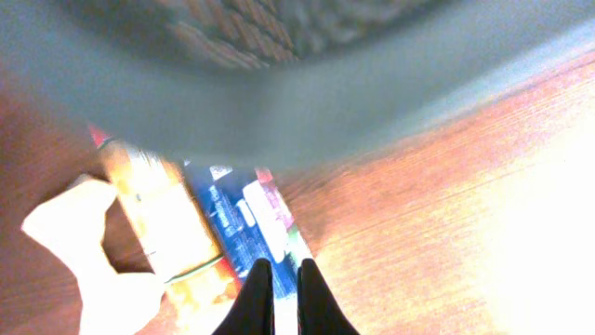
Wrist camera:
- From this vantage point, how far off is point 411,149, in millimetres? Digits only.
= 307
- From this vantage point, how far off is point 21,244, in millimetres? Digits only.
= 436
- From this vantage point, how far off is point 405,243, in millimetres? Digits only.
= 317
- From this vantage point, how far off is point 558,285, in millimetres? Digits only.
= 289
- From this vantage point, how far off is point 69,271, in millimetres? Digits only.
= 422
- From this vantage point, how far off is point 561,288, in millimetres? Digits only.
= 288
